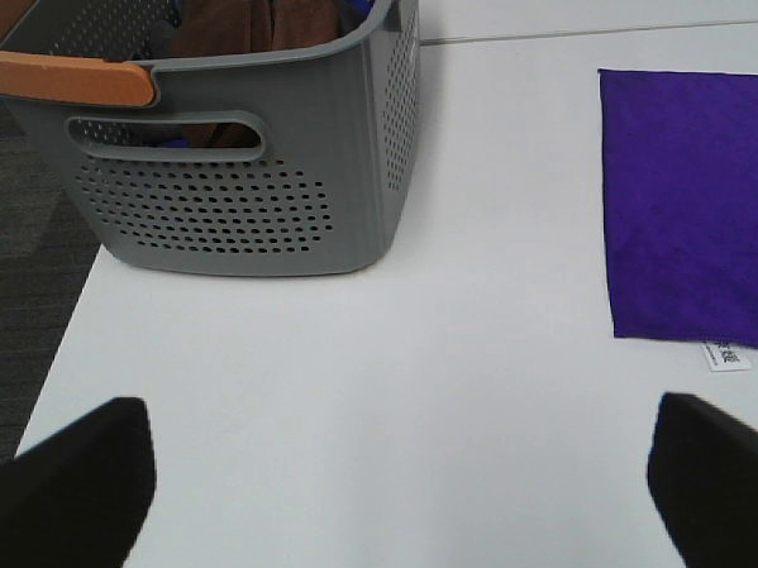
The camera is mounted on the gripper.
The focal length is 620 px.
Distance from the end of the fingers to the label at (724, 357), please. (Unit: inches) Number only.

14.1

